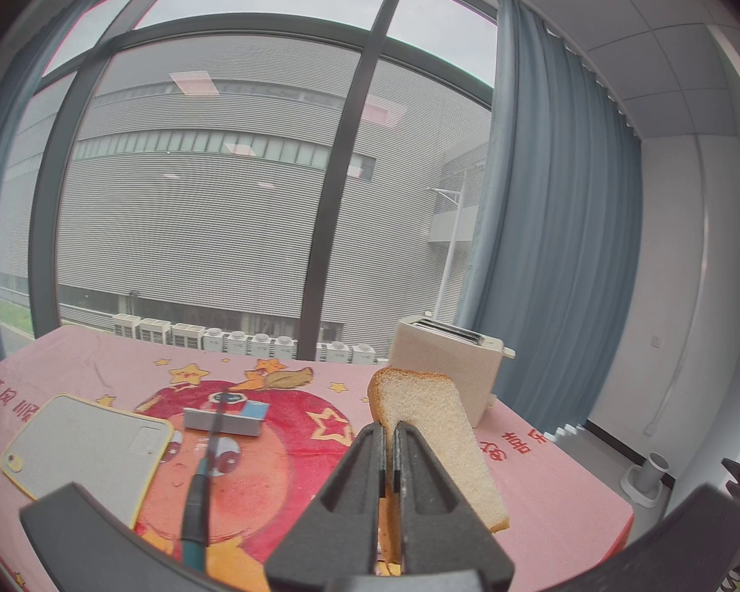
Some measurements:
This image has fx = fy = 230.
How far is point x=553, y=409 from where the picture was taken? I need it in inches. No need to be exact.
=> Around 47 in.
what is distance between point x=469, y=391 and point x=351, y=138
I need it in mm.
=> Around 838 mm.
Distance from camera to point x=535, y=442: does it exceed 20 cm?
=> Yes.
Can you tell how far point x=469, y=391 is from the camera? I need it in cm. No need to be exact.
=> Around 39 cm.
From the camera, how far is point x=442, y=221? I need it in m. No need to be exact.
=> Around 0.92 m.
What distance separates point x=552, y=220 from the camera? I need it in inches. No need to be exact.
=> Around 33 in.
